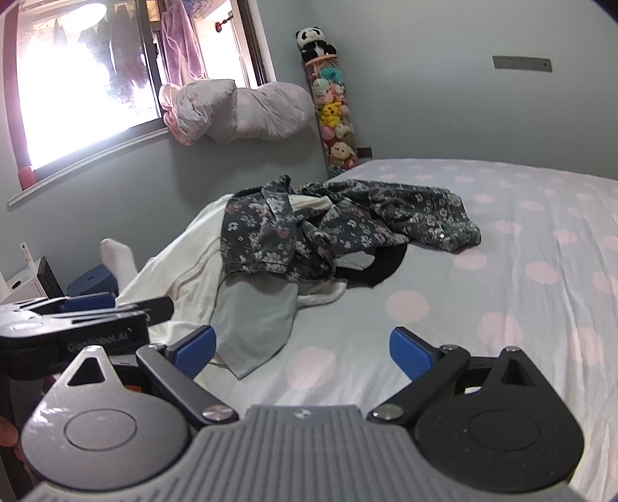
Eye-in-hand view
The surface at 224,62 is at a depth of 191.4 cm.
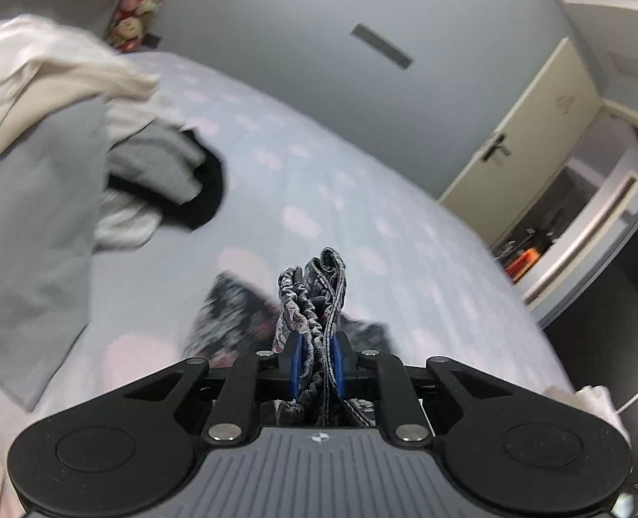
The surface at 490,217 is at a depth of 222.1 cm.
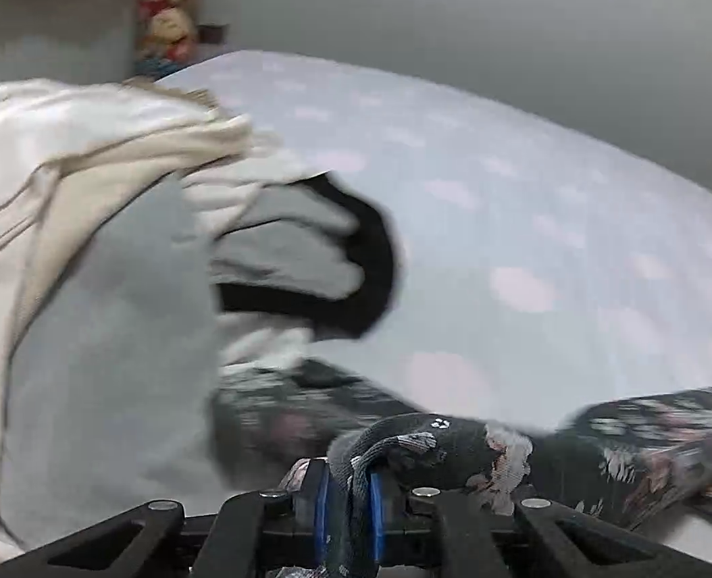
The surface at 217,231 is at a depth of 31.5 cm.
